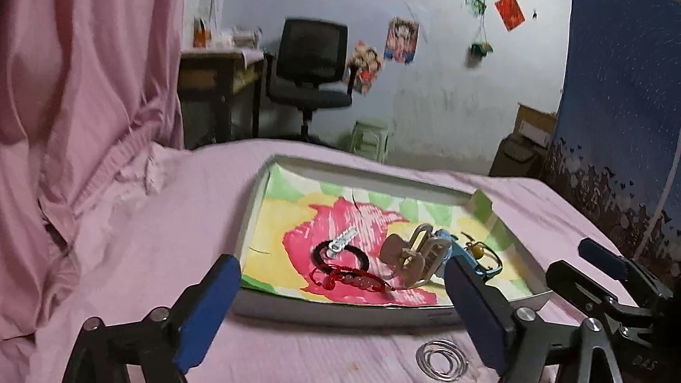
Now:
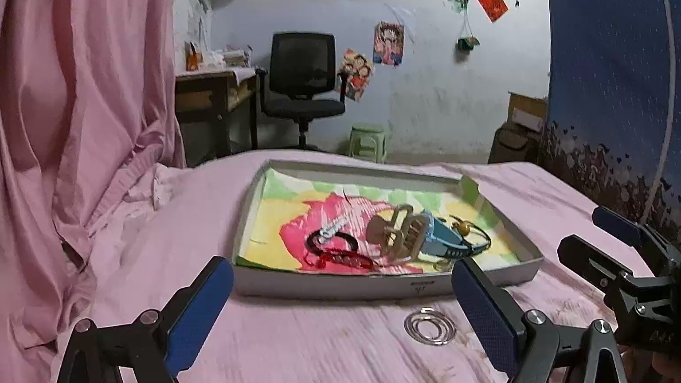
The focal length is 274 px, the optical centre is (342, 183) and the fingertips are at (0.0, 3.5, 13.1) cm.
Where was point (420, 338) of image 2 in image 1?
[432, 373]
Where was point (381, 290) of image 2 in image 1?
[396, 320]
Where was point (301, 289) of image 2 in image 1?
[307, 314]
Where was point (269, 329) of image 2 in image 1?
[271, 361]
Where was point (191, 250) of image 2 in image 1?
[185, 246]
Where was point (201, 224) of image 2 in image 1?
[196, 221]
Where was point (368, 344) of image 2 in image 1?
[379, 382]
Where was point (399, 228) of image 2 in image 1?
[418, 250]
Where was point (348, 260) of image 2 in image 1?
[359, 280]
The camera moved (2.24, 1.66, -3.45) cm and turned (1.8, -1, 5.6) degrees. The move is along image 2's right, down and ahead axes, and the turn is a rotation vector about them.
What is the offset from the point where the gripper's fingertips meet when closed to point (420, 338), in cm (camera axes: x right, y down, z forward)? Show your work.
Match in image 1: (432, 373)
Lens distortion: too large to triangulate
Depth by eye ~ 19.3 cm
Right of the camera ~ 6.4 cm
Down from the camera ~ 12.8 cm
From the fingertips = (right, down, depth) - fingertips = (6.4, 12.8, 19.3) - (0.0, 3.5, 13.1) = (6.4, 9.3, 6.2) cm
Between the fingers? no
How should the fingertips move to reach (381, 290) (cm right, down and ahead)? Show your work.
Match in image 1: (396, 320)
Lens distortion: too large to triangulate
Depth by eye ~ 22.3 cm
Right of the camera ~ 3.4 cm
Down from the camera ~ 9.3 cm
From the fingertips = (right, down, depth) - fingertips = (3.4, 9.3, 22.3) - (0.0, 3.5, 13.1) = (3.4, 5.8, 9.2) cm
Between the fingers? no
